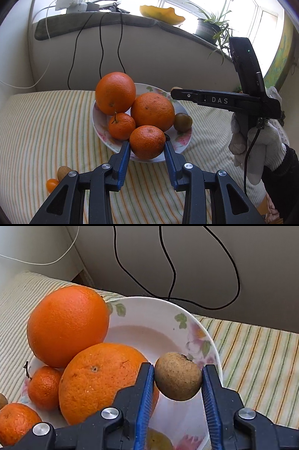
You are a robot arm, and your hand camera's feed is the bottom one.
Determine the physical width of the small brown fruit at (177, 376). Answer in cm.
About 2.7 cm.
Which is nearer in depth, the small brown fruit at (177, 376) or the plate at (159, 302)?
The small brown fruit.
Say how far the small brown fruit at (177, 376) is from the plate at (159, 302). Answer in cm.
About 10.6 cm.
